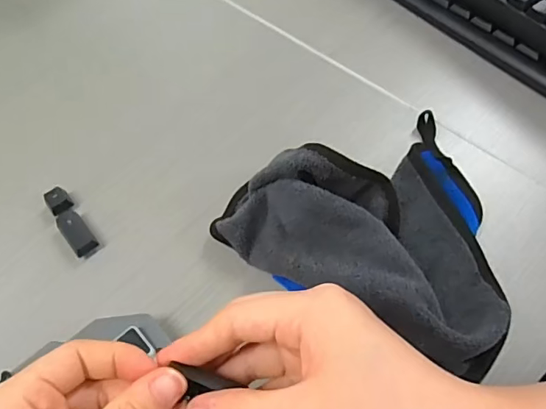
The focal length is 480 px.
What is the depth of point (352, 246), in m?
0.281
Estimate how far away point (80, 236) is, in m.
0.336
